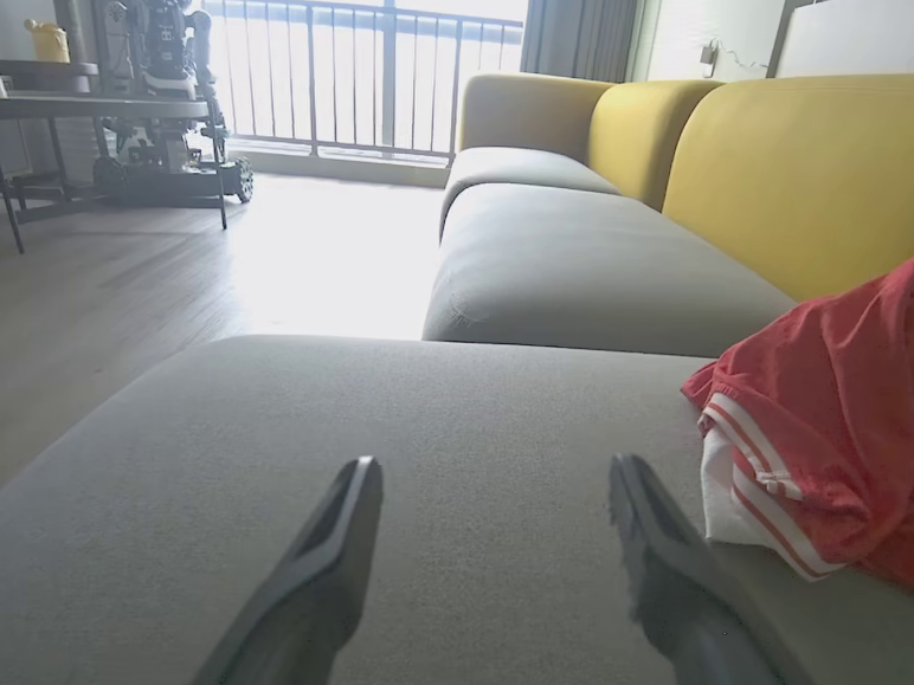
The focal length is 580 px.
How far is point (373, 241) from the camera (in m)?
2.417
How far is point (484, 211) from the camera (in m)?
1.233
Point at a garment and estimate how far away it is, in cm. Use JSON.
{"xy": [830, 400], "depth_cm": 29.5}
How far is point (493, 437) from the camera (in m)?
0.385
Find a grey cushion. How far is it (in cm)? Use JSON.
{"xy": [572, 272], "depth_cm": 83.1}
